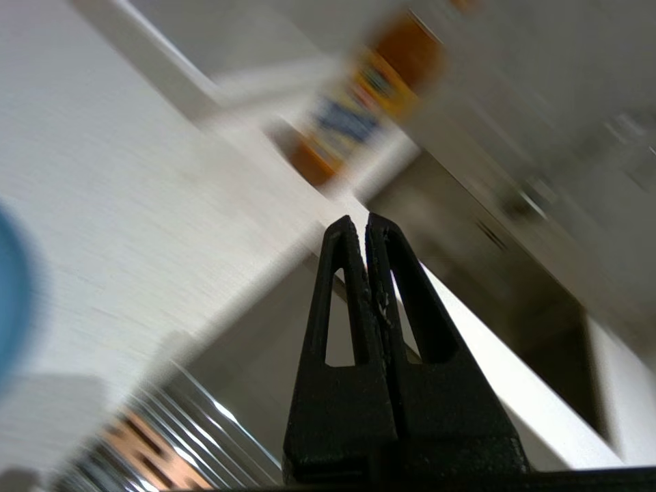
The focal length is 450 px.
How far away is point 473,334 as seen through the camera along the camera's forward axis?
0.530 meters

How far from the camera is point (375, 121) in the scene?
505 mm

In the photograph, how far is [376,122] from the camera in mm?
505

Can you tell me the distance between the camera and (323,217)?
506 millimetres
